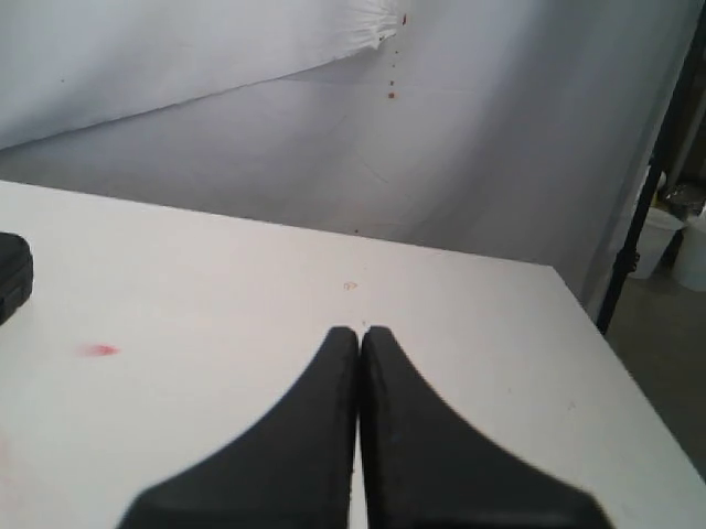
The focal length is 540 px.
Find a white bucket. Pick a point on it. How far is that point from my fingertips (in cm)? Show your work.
Where the fingertips would meet: pixel (358, 395), depth ≈ 12.0 cm
White bucket: pixel (660, 228), depth ≈ 244.6 cm
Forward = object depth - fingertip depth = 244.6 - 12.0 = 232.6 cm
Right of the fingertips ≈ 137.4 cm
Down from the fingertips ≈ -9.8 cm
Total distance = sqrt(forward^2 + right^2 + down^2) = sqrt(232.6^2 + 137.4^2 + (-9.8)^2) = 270.3 cm
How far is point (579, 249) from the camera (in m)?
1.056
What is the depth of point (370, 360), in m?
0.099
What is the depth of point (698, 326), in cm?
228.2
